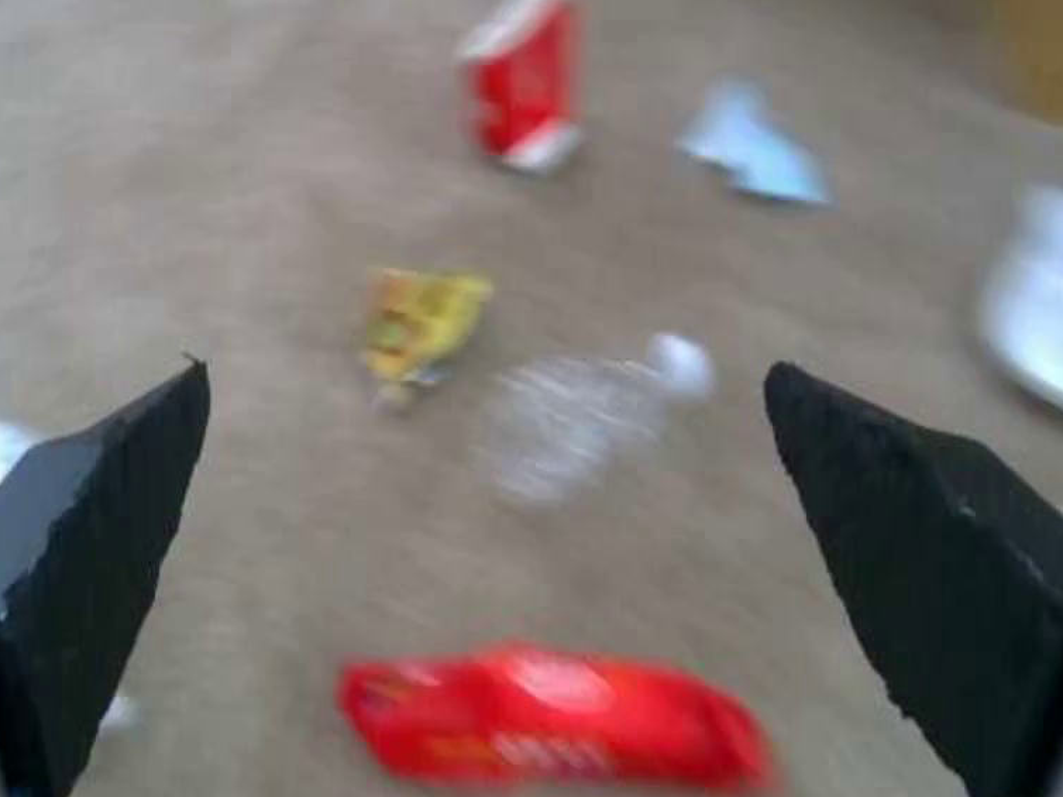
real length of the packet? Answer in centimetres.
Roughly 21.1 cm at its longest.
